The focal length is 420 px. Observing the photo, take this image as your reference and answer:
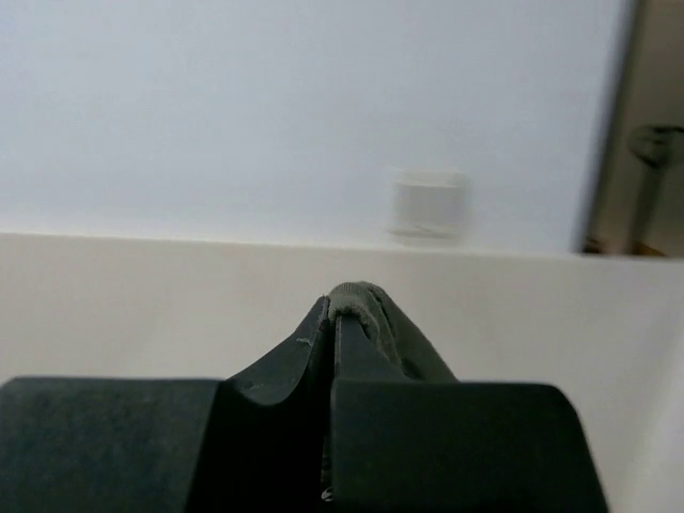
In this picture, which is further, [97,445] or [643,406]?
[643,406]

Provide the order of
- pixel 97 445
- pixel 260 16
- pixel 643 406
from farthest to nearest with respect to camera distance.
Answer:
pixel 643 406
pixel 260 16
pixel 97 445

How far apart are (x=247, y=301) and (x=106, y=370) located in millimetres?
264

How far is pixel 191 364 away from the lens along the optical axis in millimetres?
621

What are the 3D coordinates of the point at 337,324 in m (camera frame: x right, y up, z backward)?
(-0.004, -0.020, -0.116)

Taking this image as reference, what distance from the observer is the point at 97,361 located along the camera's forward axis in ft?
2.050

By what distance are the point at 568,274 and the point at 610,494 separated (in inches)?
15.64

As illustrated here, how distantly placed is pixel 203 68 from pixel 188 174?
0.132 meters

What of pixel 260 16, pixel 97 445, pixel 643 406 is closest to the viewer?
pixel 97 445

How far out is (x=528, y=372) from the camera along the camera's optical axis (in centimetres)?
56.5

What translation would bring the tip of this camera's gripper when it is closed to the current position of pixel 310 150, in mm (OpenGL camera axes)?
(-46, 148, -376)

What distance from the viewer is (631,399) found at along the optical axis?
0.566 metres

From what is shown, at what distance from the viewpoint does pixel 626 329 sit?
523mm

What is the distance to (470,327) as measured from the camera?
54.5cm

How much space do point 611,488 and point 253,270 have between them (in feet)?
2.065

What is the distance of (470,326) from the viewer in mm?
544

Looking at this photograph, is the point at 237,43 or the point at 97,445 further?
the point at 237,43

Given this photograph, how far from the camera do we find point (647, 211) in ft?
4.200

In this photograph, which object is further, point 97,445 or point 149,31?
point 149,31

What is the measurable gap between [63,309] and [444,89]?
0.600 metres

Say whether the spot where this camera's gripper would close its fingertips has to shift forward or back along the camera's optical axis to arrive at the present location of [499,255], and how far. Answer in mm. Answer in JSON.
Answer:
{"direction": "forward", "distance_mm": 355}

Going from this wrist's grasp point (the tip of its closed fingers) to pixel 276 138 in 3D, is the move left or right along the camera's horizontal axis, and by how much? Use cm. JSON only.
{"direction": "left", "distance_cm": 8.8}

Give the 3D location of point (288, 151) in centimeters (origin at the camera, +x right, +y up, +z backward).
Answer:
(-8.0, 12.8, -52.7)

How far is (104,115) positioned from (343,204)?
0.320 metres

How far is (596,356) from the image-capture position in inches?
21.36

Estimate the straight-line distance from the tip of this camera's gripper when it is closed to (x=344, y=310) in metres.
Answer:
0.022

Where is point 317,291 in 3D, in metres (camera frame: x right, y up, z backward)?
(-0.044, -0.049, -0.548)
